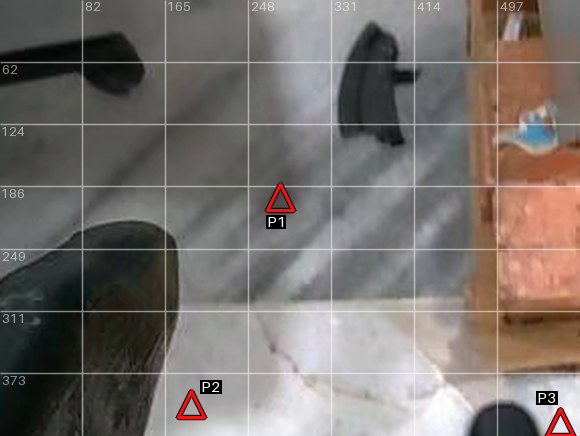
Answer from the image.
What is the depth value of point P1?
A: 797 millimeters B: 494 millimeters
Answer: A: 797 millimeters
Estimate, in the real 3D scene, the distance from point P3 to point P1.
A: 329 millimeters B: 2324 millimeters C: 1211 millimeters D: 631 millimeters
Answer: A: 329 millimeters
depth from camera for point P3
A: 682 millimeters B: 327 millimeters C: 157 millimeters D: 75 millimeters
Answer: A: 682 millimeters
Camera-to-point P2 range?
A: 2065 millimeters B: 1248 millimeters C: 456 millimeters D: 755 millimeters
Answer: D: 755 millimeters
